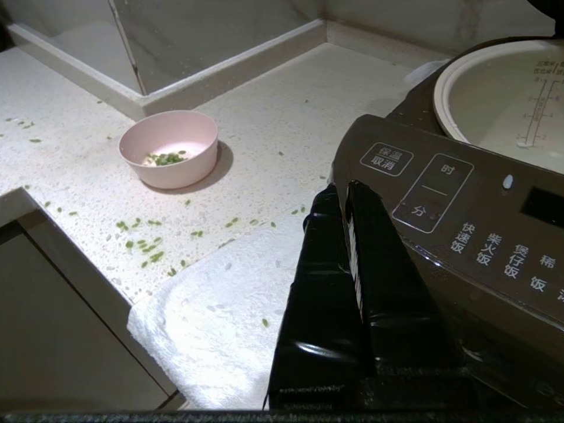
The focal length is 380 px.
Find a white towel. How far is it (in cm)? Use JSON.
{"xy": [201, 331], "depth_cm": 32.4}
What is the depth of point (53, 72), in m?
0.682
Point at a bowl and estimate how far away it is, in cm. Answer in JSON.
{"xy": [177, 133], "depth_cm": 50.7}
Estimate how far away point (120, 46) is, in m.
0.493
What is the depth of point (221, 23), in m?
0.575
